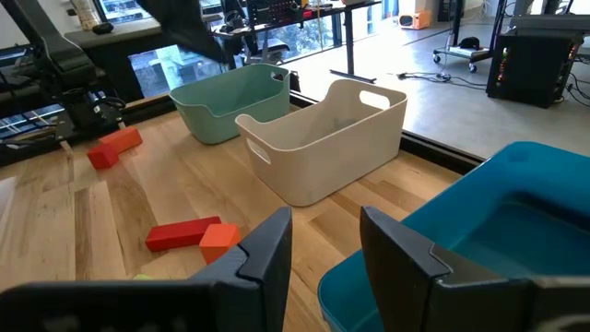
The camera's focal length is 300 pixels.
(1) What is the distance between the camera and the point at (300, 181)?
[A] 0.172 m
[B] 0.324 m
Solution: [B]
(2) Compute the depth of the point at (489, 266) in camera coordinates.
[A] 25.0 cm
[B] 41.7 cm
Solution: [A]
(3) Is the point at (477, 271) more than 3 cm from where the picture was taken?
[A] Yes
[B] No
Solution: [A]
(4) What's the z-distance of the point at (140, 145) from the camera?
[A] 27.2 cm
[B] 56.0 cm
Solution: [B]
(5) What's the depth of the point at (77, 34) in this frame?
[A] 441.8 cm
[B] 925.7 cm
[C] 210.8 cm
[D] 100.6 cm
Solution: [D]
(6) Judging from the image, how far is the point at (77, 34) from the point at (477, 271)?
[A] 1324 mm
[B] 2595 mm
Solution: [A]
